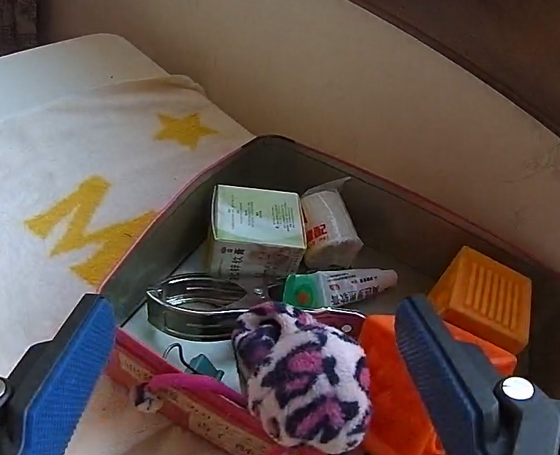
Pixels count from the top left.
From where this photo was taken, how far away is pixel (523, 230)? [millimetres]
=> around 264mm
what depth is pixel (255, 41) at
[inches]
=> around 14.9in
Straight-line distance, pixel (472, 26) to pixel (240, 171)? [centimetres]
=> around 17.2cm
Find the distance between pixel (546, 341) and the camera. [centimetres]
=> around 25.0cm
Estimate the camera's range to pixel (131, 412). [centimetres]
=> around 19.2cm
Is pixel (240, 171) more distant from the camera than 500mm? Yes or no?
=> no
